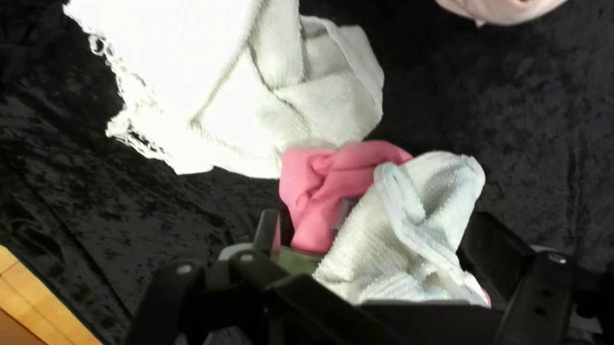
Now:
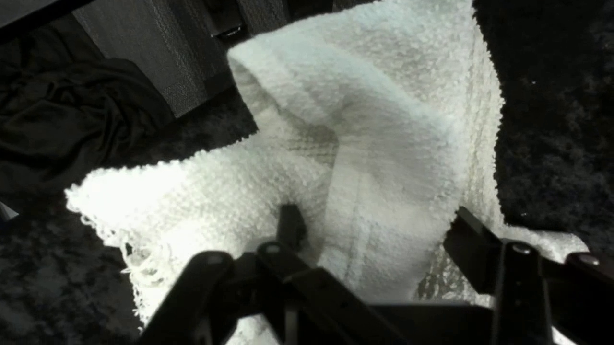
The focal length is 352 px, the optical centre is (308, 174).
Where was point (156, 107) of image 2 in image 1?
hidden
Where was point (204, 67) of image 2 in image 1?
out of view
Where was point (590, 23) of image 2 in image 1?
out of view
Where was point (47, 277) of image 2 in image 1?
[72, 84]
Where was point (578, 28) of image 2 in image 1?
out of view
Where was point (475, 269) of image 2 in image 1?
on the gripper
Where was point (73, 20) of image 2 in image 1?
out of view
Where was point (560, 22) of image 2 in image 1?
out of view
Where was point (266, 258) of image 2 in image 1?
on the gripper
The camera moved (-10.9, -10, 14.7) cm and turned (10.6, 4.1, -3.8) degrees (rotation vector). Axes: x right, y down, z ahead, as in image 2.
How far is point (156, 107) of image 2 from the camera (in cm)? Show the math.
Match in image 1: hidden, so can't triangulate
Depth: about 106.8 cm
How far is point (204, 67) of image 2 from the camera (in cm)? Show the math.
Match in image 1: out of view, so can't triangulate
Depth: about 107.2 cm
